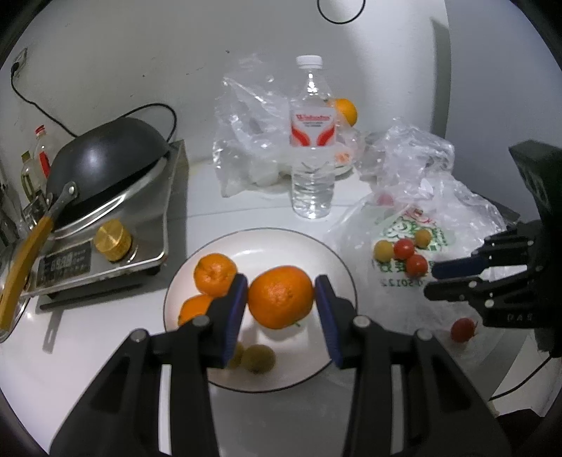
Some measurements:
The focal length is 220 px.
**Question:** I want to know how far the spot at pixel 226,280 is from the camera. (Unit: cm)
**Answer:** 18.7

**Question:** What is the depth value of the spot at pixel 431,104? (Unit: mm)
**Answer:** 641

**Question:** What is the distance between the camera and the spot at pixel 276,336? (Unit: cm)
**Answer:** 17.2

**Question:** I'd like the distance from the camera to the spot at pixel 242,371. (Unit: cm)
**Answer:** 13.7

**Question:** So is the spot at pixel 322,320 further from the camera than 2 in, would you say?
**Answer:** Yes

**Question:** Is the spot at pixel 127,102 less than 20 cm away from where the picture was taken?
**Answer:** No

